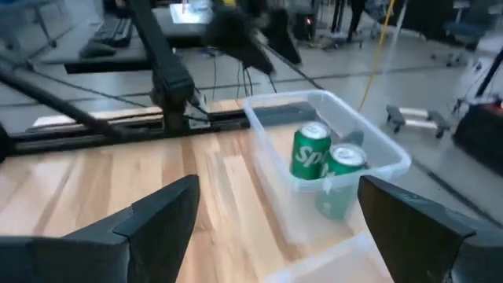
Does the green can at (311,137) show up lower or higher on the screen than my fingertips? The green can at (311,137) is higher in the camera image.
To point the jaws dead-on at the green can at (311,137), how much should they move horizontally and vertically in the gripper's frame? Go 8.4 centimetres to the right and 8.5 centimetres down.
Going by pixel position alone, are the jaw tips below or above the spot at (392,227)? The jaw tips appear above the spot at (392,227) in the picture.
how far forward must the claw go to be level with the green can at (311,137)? It's 30.8 centimetres.
